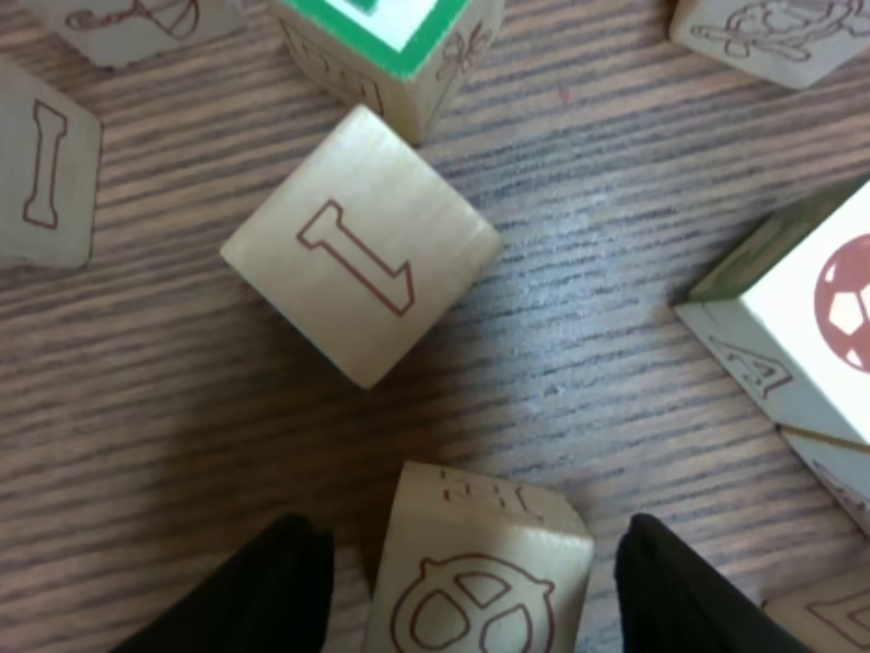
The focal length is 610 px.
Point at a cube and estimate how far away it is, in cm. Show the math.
Pixel: (486, 550)
Endpoints: (381, 562), (582, 604)
Size in pixels = sqrt((582 - 381)^2 + (604 - 562)^2) = 205 px
True size: about 2.9 cm
Distance = focal length * true size / size in pixels = 610 * 2.9 / 205 = 8.6 cm
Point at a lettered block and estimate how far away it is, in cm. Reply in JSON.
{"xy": [846, 312], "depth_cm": 8.8}
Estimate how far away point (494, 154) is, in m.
0.117
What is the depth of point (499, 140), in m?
0.118
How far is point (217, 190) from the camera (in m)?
0.117
